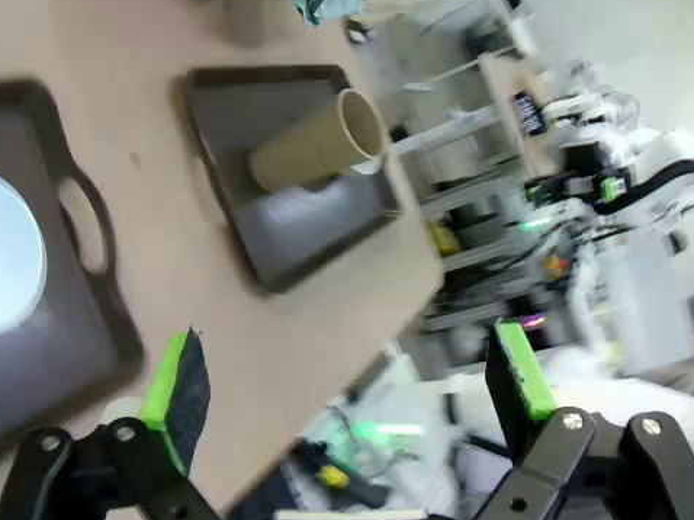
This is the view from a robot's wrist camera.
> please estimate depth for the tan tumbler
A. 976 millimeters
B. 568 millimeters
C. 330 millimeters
B
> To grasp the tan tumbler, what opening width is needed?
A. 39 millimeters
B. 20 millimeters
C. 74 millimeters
C
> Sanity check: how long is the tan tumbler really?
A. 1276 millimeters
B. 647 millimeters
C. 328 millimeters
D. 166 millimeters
D
